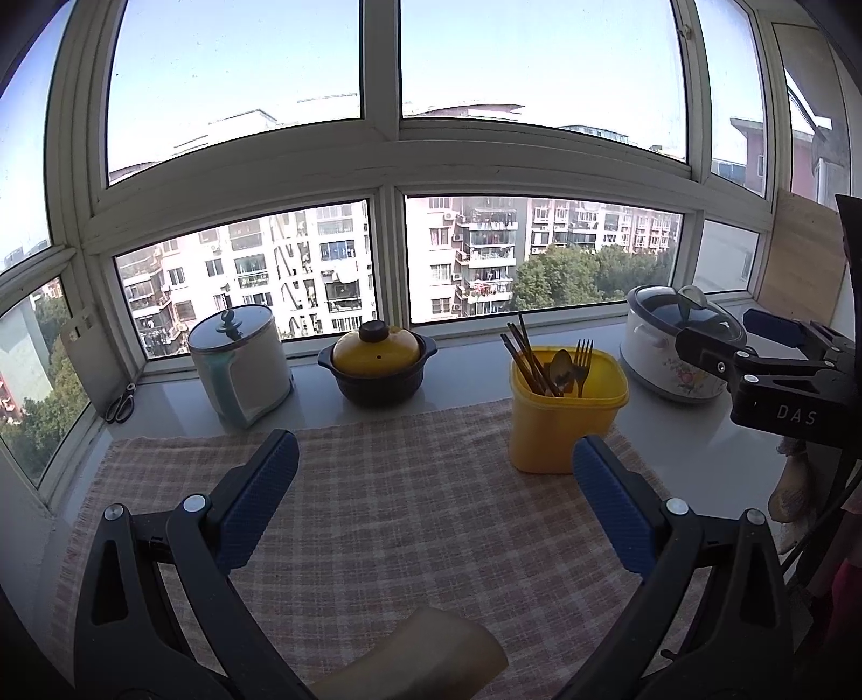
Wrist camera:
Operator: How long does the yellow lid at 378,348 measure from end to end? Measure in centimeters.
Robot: 14
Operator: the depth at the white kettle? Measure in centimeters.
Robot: 44
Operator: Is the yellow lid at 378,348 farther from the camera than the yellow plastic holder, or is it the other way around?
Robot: yellow lid
